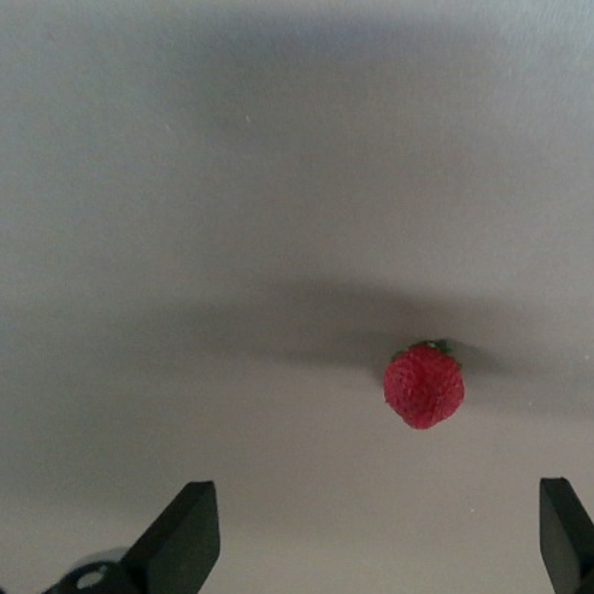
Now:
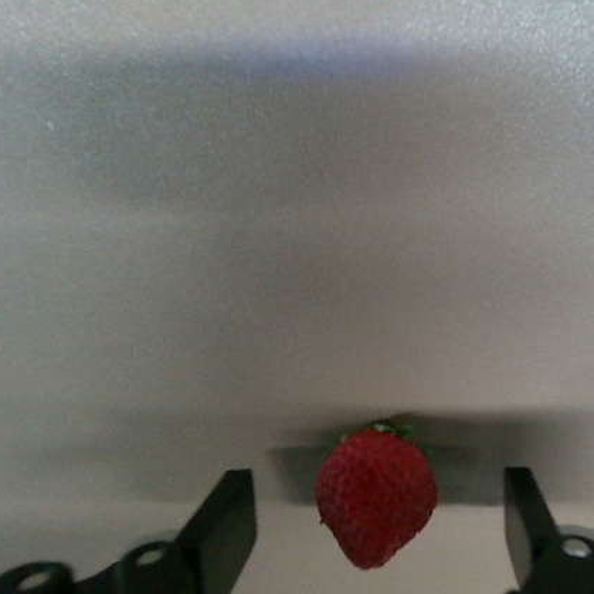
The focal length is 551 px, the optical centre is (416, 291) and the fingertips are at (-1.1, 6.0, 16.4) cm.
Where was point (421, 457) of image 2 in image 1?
[457, 366]
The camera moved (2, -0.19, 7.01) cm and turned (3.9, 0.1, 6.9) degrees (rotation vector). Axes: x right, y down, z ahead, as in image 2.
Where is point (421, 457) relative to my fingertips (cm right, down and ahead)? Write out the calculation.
In image 1: (457, 366)
Lens distortion: small
Without the rotation = (457, 366) rotated by (-3.9, -0.1, -6.9) degrees = (468, 399)
Parallax in y = 399 - 457 = -58 px
Pixels from centre = 399 - 291 = 108 px
Depth = (focal length × move down - pixels from centre × move ahead) / parallax = (551 × (-0.19) - 108 × 7.01) / (-58) = (-104.69 - 757.08) / (-58) = -861.77 / (-58) = 14.9 cm
Right of the camera = (x - centre x) × depth / focal length = (421 - 416) × 14.9 / 551 = 0.1 cm
Down from the camera = (y - centre y) × depth / focal length = (457 - 291) × 14.9 / 551 = 4.5 cm
From the fingertips = (right, down, depth) - fingertips = (0.1, 4.5, 14.9) - (-1.1, 6.0, 16.4) = (1.2, -1.5, -1.5) cm
Between the fingers? maybe
